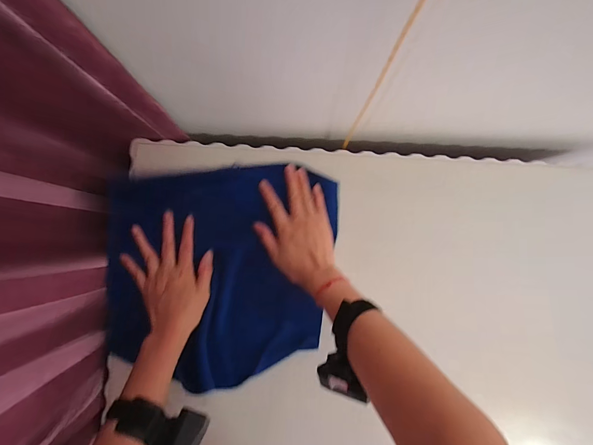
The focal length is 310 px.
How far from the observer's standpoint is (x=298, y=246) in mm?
440

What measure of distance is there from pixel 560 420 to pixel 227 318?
62.0 cm

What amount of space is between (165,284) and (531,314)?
2.258 feet

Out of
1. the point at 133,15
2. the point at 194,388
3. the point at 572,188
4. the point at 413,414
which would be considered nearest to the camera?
the point at 413,414

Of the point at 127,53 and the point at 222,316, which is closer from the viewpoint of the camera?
the point at 127,53

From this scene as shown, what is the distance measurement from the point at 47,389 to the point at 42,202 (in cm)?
24.1

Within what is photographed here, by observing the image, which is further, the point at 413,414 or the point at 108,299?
the point at 108,299

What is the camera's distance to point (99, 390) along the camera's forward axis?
0.43 m

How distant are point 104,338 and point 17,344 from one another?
17.3cm

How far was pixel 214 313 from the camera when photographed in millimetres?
453

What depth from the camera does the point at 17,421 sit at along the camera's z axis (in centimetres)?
28.3

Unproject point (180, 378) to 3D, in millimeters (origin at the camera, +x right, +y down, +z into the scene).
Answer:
(-160, 216, 428)

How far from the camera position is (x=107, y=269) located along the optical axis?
461 millimetres

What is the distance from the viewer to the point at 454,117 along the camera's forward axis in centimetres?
80.9

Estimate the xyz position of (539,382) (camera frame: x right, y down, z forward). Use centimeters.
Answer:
(46.3, 30.4, 58.9)

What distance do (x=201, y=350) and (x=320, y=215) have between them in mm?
258

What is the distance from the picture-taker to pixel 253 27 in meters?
0.50

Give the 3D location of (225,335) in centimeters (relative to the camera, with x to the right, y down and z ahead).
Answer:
(-10.3, 16.5, 45.3)

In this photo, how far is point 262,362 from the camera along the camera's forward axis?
45.2 centimetres

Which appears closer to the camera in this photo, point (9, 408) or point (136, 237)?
point (9, 408)

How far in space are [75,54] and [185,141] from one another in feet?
0.70

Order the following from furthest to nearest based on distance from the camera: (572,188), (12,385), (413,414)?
(572,188), (12,385), (413,414)

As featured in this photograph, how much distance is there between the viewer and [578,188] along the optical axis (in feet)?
1.83
